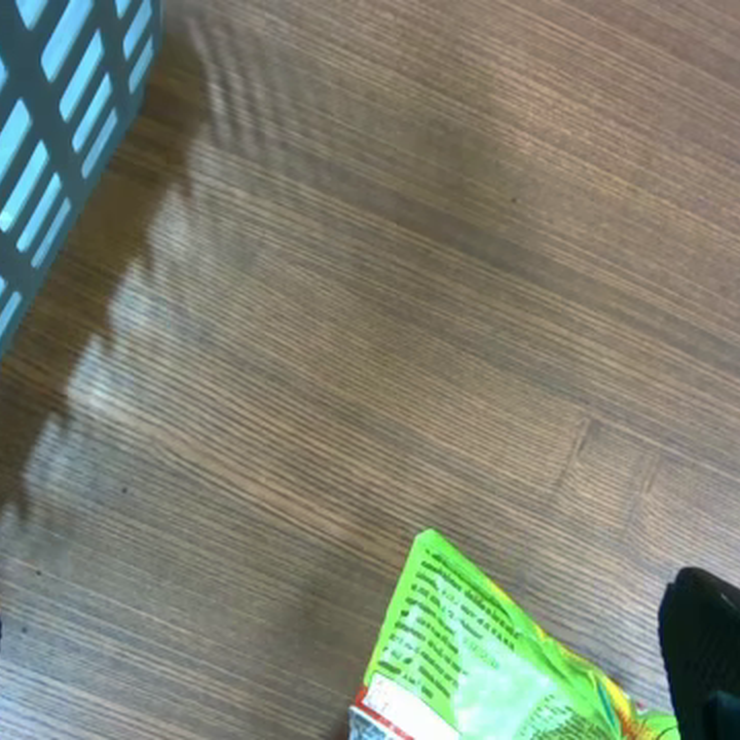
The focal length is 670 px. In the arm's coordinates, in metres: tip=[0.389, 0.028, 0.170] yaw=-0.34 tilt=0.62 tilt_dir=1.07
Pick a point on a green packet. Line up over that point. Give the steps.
Green packet: at (475, 677)
Spot straight below the gripper: (278, 523)
Offset right in the image ≈ 0.075 m
Offset up in the image ≈ -0.055 m
Image right, in the arm's axes = (cos(yaw), sin(yaw)) = (cos(-0.34), sin(-0.34)) = (0.943, -0.333)
Image up, in the arm's axes = (-sin(yaw), cos(yaw)) = (0.333, 0.943)
Move = offset right × image right + offset up × image up = 0.075 × (0.943, -0.333) + (-0.055) × (0.333, 0.943) = (0.052, -0.077) m
Target = tip + move = (0.389, 0.028) + (0.052, -0.077) = (0.441, -0.049) m
Length of the move = √(0.052² + (-0.077)²) = 0.093 m
Lined up to begin with (within 0.02 m)? 0.093 ≥ 0.02, so no
